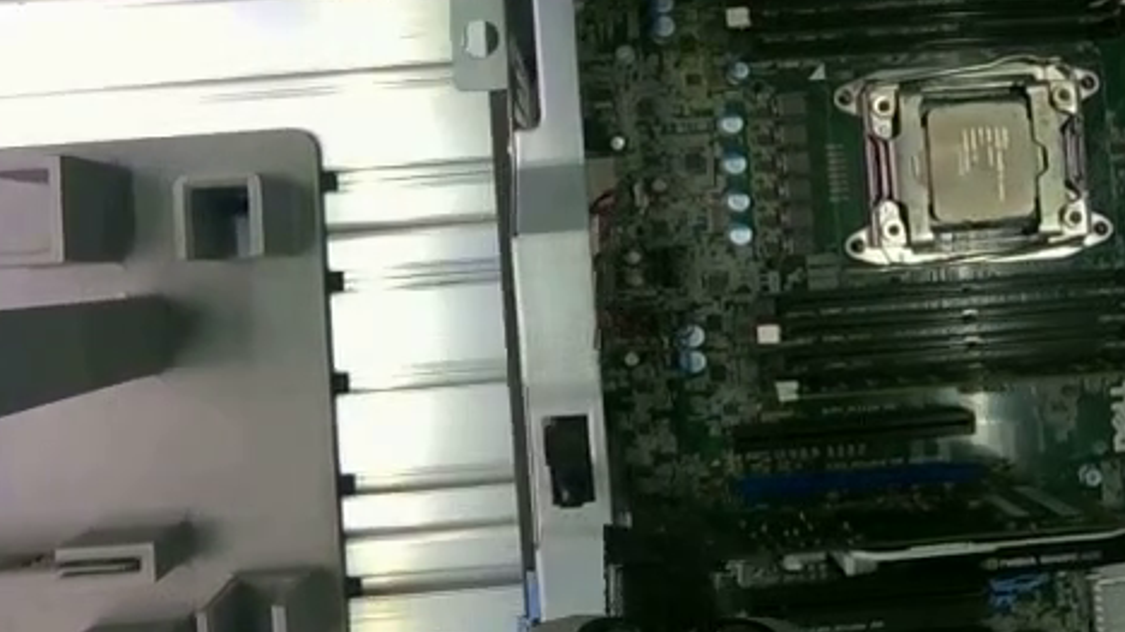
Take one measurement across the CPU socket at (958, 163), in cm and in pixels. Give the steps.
Actual span ≈ 8.2 cm
Endpoints: (869, 171), (1083, 154)
Span in the image = √((1083 − 869)² + (171 − 154)²) = 215 px
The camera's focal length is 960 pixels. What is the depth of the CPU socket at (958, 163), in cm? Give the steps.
Depth = focal length × actual span / span in the image = 960 × 8.2 / 215 = 36.6 cm
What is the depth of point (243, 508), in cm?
36.4
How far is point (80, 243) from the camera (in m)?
0.337
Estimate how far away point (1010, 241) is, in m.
0.356
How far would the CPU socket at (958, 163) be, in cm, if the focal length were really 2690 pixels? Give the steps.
Depth = focal length × actual span / span in the image = 2690 × 8.2 / 215 = 102.6 cm
